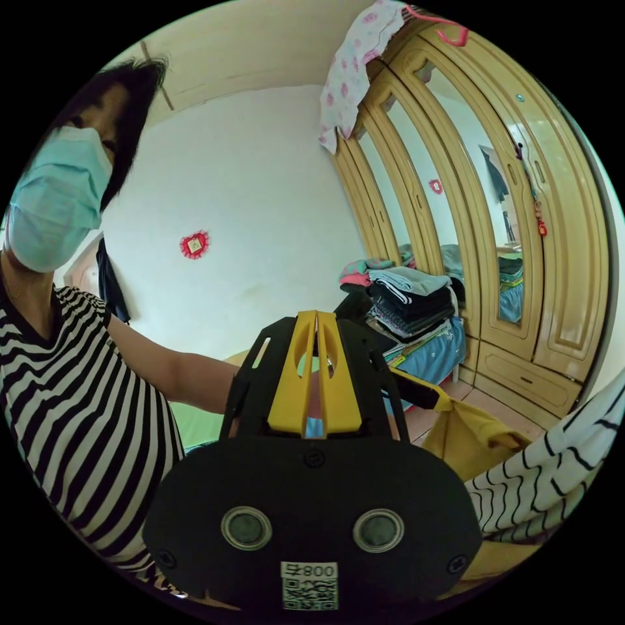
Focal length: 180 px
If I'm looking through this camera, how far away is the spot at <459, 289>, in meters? 1.191 meters.
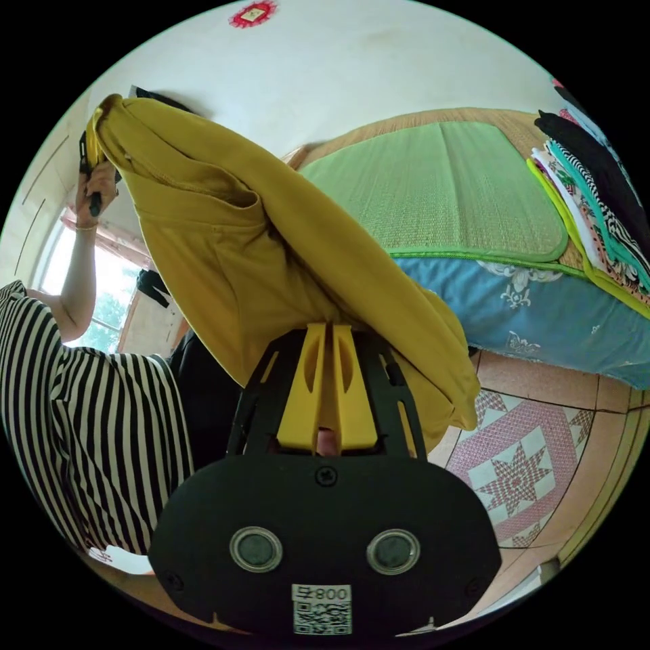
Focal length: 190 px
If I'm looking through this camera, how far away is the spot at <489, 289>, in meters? 0.308 meters.
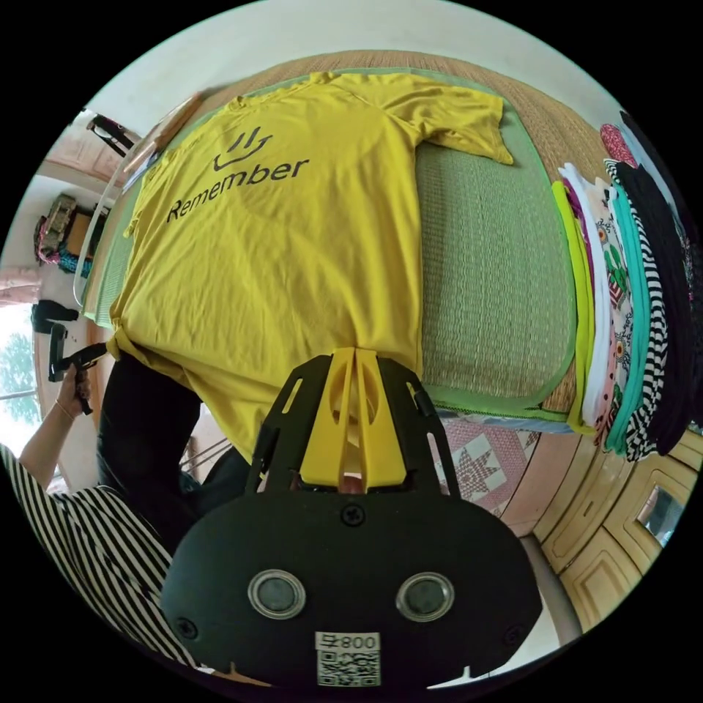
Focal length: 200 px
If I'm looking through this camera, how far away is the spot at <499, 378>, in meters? 0.206 meters.
